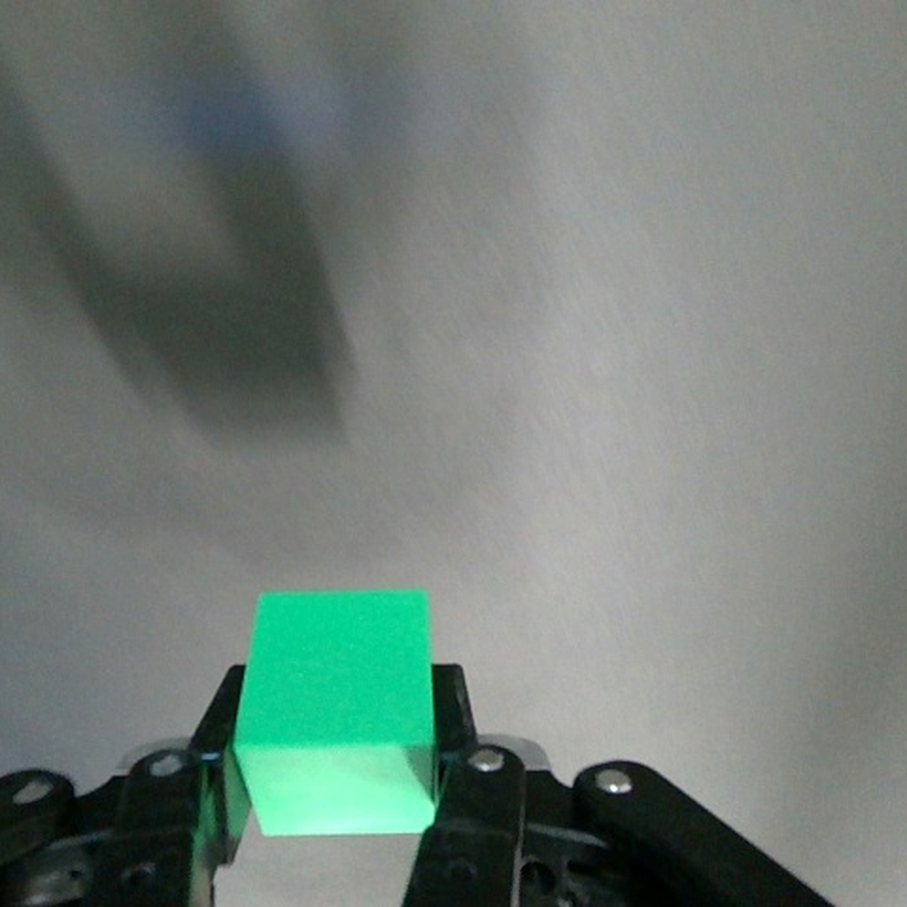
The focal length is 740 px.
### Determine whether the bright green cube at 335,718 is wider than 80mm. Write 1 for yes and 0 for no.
0

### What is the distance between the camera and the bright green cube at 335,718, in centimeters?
12.8

